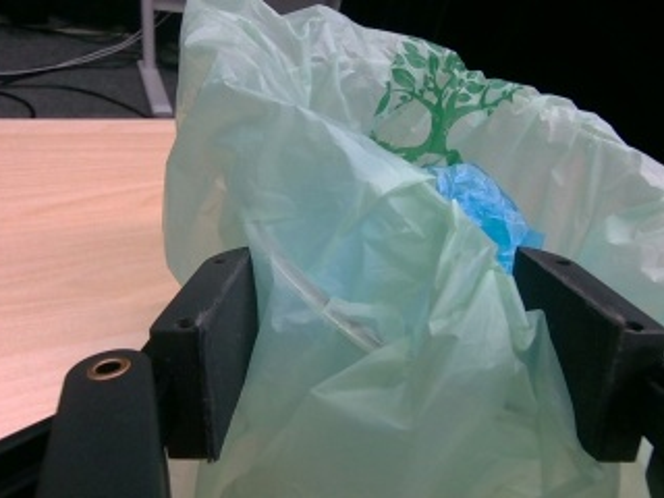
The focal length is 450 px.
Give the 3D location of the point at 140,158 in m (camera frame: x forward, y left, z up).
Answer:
(0.364, 0.153, 0.072)

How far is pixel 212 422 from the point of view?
0.243 ft

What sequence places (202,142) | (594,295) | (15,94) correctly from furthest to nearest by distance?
(15,94), (202,142), (594,295)

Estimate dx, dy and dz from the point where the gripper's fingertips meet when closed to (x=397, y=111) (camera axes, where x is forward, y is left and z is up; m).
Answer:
(0.082, -0.016, 0.068)

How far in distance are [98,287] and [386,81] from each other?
0.654ft

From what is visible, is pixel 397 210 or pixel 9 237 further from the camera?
pixel 9 237

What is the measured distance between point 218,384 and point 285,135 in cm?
5.5

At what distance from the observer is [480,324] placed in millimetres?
79

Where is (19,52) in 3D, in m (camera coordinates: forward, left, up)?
(1.724, 1.180, 0.742)

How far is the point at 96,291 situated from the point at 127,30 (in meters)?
2.195

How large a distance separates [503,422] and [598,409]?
17mm

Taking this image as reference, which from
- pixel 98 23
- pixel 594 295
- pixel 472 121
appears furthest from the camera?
pixel 98 23

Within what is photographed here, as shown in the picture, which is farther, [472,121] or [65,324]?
[65,324]

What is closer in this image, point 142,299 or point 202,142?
point 202,142

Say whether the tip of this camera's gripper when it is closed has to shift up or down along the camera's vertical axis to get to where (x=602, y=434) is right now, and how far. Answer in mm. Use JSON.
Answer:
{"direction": "down", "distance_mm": 23}

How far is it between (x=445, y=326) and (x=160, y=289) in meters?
0.232

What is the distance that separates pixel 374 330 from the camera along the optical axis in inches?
3.41

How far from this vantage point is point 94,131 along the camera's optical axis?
37.4 centimetres

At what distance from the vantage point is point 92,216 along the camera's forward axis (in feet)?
1.001

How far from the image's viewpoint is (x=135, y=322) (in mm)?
254

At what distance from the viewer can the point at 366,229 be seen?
90mm

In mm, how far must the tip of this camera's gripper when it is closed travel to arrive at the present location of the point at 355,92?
104

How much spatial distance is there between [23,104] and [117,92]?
313 millimetres

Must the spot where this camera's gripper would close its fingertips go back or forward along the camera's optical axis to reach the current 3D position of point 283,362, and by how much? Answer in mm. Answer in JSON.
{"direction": "back", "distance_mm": 25}

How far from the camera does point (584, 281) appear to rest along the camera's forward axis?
0.082m

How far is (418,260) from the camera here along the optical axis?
0.087 m

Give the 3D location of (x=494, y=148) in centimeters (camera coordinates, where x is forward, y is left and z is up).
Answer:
(20.0, -7.3, 4.5)
